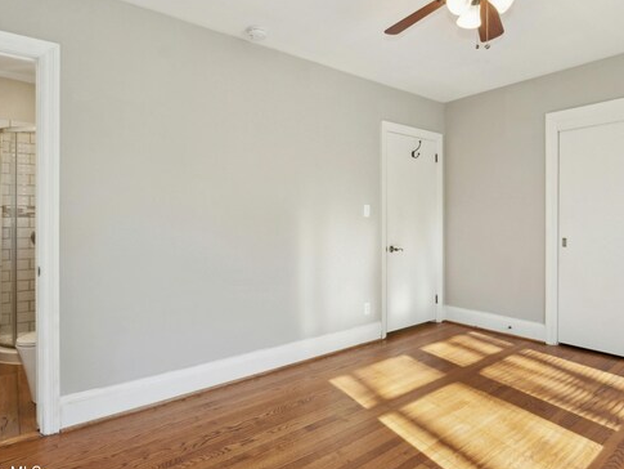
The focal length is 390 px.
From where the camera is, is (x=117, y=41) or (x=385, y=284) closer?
(x=117, y=41)

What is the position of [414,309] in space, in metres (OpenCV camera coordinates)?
(1.18, 0.85, 4.34)

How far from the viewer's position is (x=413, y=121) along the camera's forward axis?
4228 millimetres

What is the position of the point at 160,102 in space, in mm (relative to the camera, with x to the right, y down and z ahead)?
(-1018, -896, 2658)

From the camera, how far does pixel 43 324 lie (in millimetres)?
2350

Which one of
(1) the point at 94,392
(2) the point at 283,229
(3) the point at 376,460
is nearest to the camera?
(3) the point at 376,460

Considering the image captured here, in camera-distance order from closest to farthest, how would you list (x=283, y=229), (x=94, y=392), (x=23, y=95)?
1. (x=94, y=392)
2. (x=283, y=229)
3. (x=23, y=95)

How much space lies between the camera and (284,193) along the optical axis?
129 inches

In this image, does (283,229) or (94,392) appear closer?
(94,392)

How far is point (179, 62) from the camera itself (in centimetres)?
273

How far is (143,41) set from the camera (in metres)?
2.59

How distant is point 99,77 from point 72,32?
28cm

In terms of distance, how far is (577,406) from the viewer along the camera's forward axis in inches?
97.4

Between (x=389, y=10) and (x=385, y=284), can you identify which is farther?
(x=385, y=284)

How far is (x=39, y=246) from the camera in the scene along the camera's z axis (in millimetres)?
2333

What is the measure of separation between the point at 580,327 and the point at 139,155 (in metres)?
4.00

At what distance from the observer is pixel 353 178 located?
3.72 meters

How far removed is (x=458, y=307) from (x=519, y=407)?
206 centimetres

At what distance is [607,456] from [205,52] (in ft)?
11.5

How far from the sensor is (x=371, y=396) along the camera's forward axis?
2.72m

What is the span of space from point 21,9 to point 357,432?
306 centimetres

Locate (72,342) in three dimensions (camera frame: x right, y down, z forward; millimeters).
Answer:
(-1424, 640, 2437)

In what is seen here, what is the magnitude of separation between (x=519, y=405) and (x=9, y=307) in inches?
173
